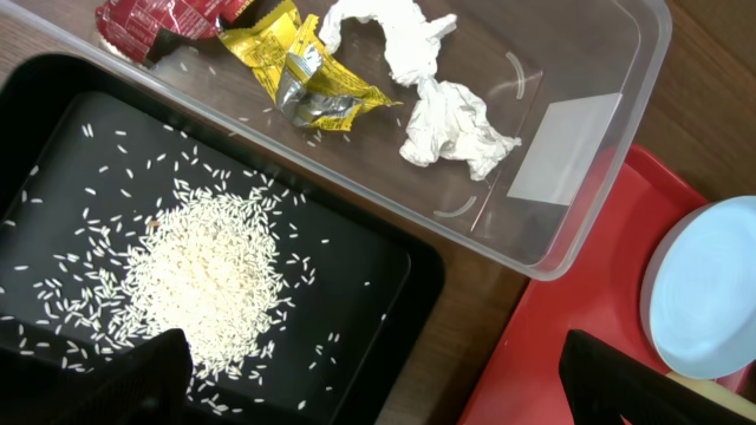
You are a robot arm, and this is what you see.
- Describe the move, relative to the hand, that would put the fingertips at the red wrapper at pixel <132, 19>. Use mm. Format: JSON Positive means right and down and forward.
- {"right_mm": -137, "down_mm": -77, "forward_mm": 167}
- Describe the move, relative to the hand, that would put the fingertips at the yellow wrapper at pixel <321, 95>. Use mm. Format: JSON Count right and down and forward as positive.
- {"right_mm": -36, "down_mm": -32, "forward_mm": 187}
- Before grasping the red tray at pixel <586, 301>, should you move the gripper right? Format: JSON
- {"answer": true}
